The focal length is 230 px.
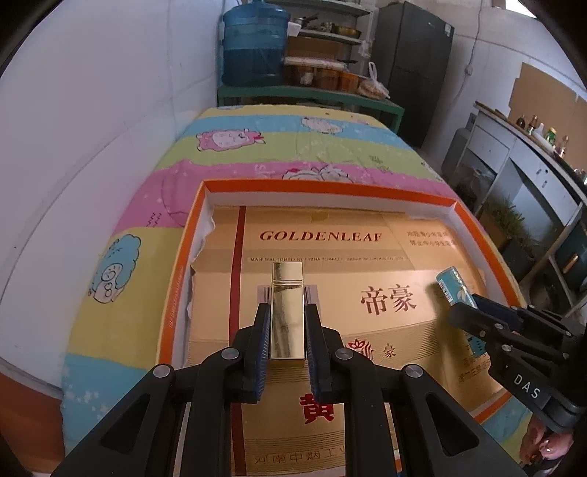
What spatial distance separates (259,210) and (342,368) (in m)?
0.17

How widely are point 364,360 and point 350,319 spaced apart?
0.07 metres

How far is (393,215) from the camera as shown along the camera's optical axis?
9.14 inches

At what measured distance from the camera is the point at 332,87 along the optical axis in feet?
2.57

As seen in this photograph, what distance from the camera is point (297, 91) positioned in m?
0.73

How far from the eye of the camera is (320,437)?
9.7 centimetres

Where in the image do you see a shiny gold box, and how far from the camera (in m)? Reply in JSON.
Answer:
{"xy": [287, 308], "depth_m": 0.117}

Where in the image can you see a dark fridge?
[418,62]

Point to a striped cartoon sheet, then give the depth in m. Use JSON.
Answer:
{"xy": [294, 147], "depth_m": 0.330}

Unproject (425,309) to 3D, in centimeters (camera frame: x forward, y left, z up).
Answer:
(15.5, -10.9, -4.7)

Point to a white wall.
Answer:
[92,128]

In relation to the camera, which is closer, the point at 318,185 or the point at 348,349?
the point at 348,349

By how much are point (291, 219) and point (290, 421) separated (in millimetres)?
167

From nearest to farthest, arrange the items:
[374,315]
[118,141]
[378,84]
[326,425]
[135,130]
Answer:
1. [326,425]
2. [374,315]
3. [118,141]
4. [135,130]
5. [378,84]

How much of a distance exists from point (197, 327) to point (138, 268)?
0.08 m

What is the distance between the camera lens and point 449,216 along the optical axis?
0.782ft

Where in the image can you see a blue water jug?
(255,48)

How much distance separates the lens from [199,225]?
17.8cm

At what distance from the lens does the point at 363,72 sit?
145.8cm

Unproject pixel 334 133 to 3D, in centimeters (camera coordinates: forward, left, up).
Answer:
(40.0, -8.9, 23.5)

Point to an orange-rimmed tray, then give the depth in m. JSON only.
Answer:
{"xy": [330, 190], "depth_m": 0.211}

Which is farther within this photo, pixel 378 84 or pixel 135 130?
pixel 378 84

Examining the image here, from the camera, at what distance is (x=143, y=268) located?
0.522 feet
